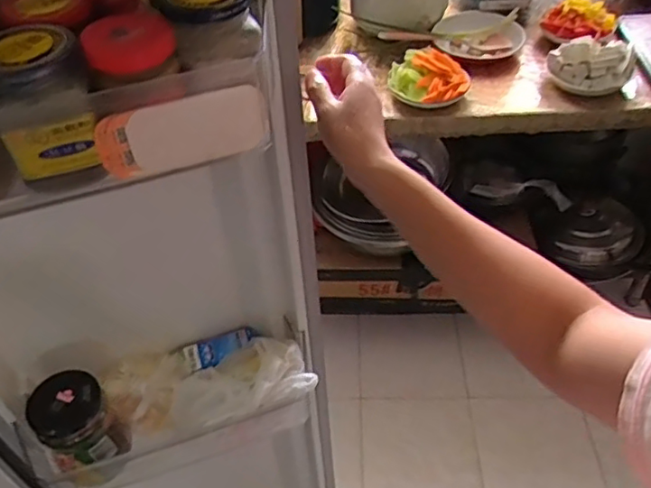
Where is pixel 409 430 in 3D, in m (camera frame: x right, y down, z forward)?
(0.222, 0.494, 1.580)

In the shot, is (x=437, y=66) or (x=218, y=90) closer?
(x=218, y=90)

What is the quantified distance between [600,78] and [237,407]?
91.4cm

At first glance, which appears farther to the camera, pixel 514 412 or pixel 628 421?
pixel 514 412

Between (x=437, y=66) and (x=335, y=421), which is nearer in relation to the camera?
(x=437, y=66)

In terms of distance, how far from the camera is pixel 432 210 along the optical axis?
20.20 inches

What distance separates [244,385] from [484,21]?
3.244 feet

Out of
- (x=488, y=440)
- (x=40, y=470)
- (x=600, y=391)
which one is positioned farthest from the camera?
(x=488, y=440)

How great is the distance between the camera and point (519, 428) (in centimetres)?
148.8

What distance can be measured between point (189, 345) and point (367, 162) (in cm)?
45.8

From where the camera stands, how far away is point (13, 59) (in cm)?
39.4

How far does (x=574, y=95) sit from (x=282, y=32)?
2.759 ft

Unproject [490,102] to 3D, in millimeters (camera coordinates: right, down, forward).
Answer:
(339, -291, 1223)

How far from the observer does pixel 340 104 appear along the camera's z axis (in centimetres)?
53.4

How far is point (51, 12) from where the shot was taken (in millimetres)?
448

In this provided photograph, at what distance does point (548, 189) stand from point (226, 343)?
92.0cm

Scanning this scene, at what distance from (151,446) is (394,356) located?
3.188 feet

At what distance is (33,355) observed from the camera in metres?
0.776

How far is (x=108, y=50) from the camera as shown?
41.4 centimetres

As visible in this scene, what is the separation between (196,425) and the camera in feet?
2.444

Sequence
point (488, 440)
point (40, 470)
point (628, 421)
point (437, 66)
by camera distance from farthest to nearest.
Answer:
point (488, 440)
point (437, 66)
point (40, 470)
point (628, 421)

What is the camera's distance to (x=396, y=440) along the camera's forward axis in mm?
1567

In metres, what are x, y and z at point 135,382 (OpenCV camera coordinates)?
(-0.253, 0.186, 0.796)
